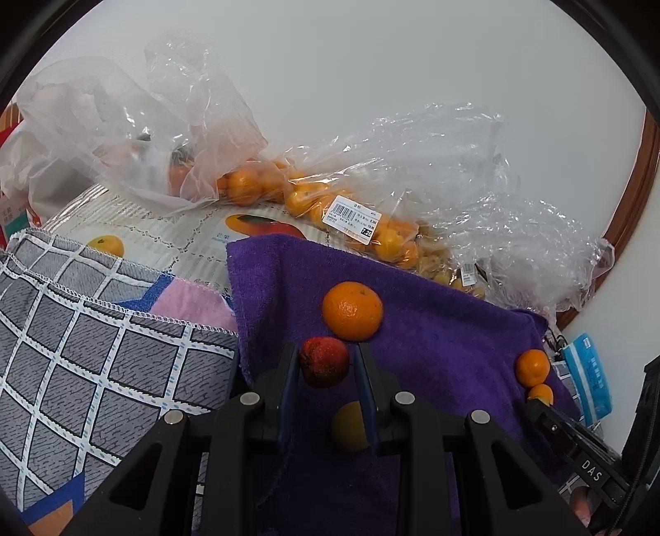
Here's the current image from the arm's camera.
- Find the purple towel. Give the pixel, then the depth in cm. Answer in JSON.
- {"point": [433, 330], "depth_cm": 21.4}
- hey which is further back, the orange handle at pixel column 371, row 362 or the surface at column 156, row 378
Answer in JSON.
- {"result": null}
- Find the distance between the surface at column 111, row 240 and the camera. Give it in cm. Answer in JSON.
- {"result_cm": 14.8}
- Can the camera see the small red fruit right now? Answer in JSON.
- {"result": true}
